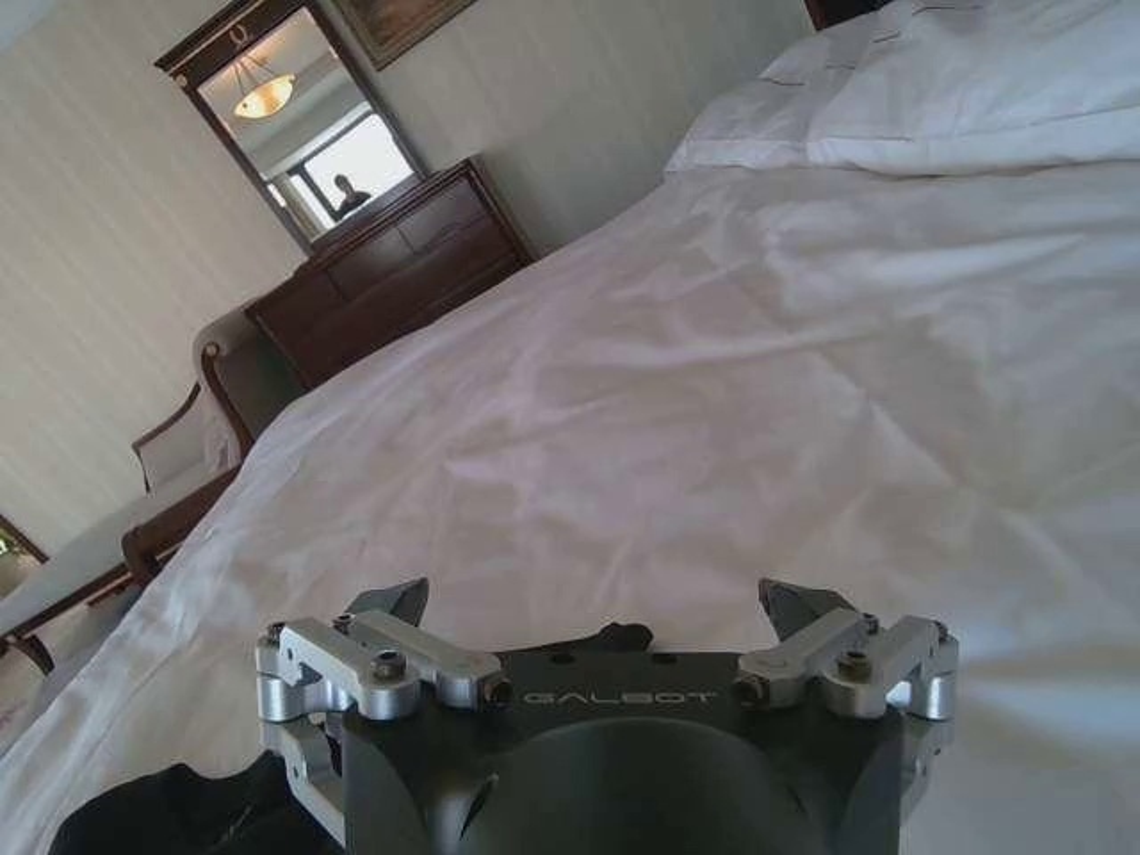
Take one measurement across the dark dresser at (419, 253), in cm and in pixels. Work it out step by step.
Real span ≈ 114.6 cm
Edges: (272, 340), (500, 207)
Span in the image = sqrt((500 - 272)^2 + (340 - 207)^2) = 264 px
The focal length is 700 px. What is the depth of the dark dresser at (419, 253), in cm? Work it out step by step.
Depth = focal length * real span / span in the image = 700 * 114.6 / 264 = 303.9 cm
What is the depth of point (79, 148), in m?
3.15
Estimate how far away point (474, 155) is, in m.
3.21
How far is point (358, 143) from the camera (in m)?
3.15
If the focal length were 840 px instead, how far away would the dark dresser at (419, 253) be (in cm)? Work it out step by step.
Depth = focal length * real span / span in the image = 840 * 114.6 / 264 = 364.6 cm
